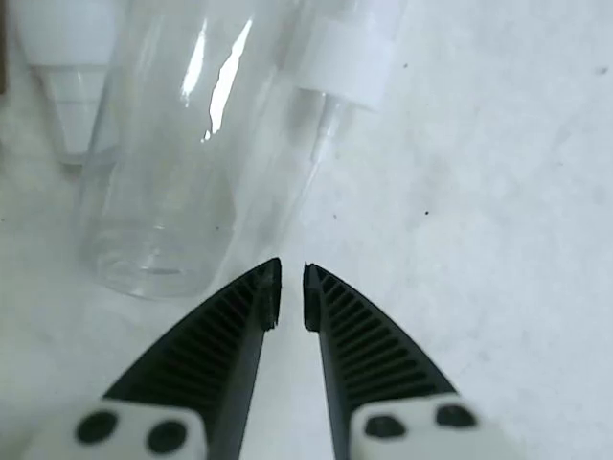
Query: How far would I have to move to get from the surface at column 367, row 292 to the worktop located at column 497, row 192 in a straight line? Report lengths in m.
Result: 0.058 m
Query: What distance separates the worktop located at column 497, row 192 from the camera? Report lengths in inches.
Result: 5.9 in
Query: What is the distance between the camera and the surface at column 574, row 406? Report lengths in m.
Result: 0.171 m
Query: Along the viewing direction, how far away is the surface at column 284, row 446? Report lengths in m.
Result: 0.175 m
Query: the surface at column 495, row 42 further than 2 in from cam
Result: yes
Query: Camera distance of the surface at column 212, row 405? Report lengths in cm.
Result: 8.0 cm
